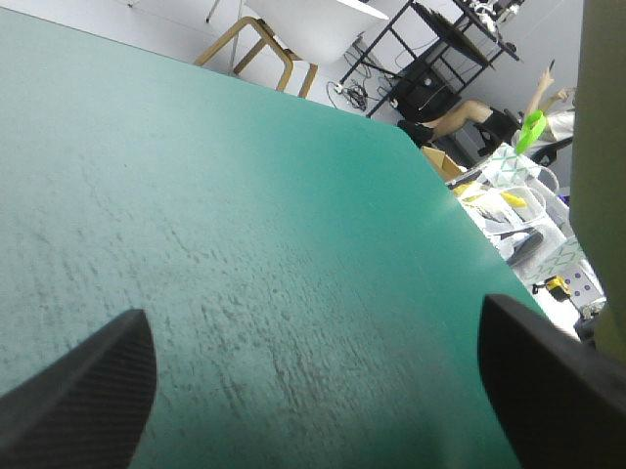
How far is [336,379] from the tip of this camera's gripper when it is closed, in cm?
31.4

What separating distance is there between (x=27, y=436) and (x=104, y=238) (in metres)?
0.303

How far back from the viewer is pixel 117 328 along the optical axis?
0.342 ft

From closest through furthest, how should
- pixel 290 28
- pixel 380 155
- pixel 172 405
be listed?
pixel 172 405 < pixel 380 155 < pixel 290 28

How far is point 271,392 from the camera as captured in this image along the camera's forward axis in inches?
14.11

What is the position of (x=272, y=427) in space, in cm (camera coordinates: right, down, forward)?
(-2.6, 15.2, 33.9)

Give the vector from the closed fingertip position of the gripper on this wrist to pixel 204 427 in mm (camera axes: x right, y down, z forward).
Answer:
(-67, 105, 186)

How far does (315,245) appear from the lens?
0.530m

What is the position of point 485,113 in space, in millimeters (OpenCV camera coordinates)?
(1551, -852, 4282)

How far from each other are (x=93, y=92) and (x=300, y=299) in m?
0.275

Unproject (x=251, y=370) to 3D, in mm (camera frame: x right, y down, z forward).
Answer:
(-43, 119, 359)

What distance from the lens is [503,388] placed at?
0.108 m

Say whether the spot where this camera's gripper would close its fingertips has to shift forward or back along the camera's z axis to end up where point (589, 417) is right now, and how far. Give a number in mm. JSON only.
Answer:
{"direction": "back", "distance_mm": 44}

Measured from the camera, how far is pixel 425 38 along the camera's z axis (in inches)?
202.80

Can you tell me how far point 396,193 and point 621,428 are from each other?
0.735 metres

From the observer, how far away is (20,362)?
263mm

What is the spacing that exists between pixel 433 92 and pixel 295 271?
16.765 feet

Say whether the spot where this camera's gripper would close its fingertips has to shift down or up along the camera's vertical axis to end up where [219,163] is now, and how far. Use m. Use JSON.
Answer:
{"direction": "up", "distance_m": 0.081}

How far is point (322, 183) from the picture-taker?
643 millimetres

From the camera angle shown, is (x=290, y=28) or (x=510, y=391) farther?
(x=290, y=28)

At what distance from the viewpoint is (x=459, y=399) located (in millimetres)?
512

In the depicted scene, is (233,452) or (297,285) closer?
(233,452)

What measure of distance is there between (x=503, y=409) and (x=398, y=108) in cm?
558.4

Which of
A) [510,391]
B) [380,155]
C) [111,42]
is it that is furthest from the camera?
[380,155]

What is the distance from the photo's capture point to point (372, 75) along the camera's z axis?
5.497 meters

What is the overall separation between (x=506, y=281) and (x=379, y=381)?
49.8cm

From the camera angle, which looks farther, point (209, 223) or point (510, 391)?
point (209, 223)
